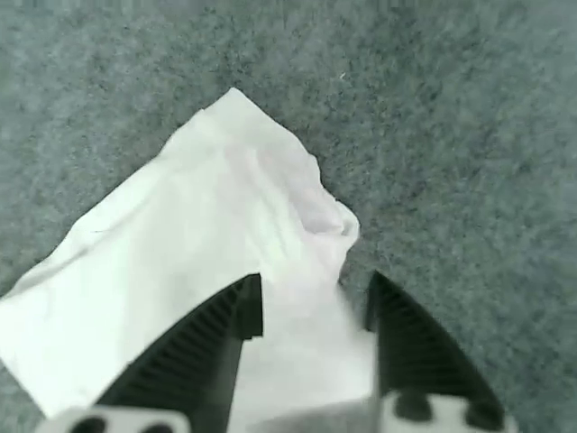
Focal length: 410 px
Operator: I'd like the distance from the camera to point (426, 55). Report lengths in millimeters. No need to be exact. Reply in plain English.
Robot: Roughly 226 mm from the viewpoint.
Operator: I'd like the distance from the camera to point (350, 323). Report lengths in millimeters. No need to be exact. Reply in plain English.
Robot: Roughly 210 mm from the viewpoint.
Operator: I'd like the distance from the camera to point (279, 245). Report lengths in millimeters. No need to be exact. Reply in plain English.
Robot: Roughly 197 mm from the viewpoint.
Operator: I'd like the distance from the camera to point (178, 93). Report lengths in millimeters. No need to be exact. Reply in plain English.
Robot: Roughly 225 mm from the viewpoint.
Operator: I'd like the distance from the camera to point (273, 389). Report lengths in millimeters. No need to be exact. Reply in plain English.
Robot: Roughly 204 mm from the viewpoint.
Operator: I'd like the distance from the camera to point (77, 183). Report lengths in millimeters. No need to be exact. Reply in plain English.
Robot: Roughly 221 mm from the viewpoint.
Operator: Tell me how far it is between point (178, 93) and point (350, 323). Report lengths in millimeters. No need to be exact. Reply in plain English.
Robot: About 154 mm.
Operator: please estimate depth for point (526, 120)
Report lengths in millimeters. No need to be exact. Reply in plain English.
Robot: Depth: 223 mm.
